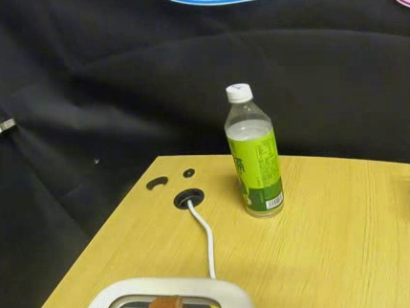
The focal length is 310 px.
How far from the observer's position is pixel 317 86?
530 millimetres

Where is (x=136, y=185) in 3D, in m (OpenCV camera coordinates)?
(-0.145, 0.075, 0.651)

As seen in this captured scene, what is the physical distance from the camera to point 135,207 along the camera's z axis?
1.857ft

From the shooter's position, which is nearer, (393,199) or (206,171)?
(393,199)

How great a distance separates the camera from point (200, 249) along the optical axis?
41.6 centimetres

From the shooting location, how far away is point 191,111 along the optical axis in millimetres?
664

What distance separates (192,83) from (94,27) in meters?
0.253

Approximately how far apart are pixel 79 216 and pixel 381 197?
2.756 ft

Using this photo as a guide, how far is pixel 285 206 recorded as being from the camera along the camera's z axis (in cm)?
46.0

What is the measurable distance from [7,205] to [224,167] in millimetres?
591

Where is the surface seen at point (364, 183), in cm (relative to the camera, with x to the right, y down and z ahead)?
(25.8, 3.6, 46.2)

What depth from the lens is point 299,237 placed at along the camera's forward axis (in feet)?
1.286

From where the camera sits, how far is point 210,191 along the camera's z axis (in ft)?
1.806

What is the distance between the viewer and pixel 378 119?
513 mm

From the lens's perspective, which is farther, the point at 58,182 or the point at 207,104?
the point at 58,182

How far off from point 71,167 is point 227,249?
2.030ft

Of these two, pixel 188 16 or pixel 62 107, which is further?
pixel 62 107
